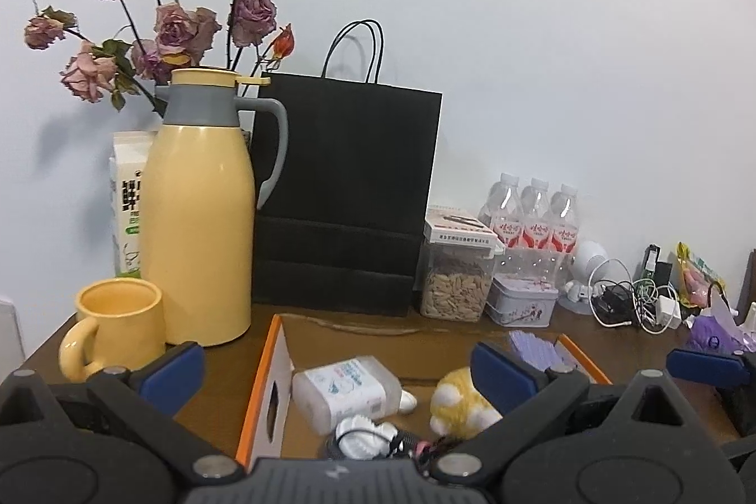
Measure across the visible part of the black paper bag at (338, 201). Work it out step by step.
Real size: about 32.5 cm
Opposite edges: (327, 309), (351, 81)
Apparent size = sqrt((351 - 327)^2 + (309 - 81)^2) = 229 px
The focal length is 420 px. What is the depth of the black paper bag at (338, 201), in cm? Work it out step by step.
Depth = focal length * real size / apparent size = 420 * 32.5 / 229 = 59.6 cm
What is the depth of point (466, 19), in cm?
60.3
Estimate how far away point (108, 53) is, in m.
0.425
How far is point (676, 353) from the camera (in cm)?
17.9
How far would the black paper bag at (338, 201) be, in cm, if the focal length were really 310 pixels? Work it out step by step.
Depth = focal length * real size / apparent size = 310 * 32.5 / 229 = 44.0 cm
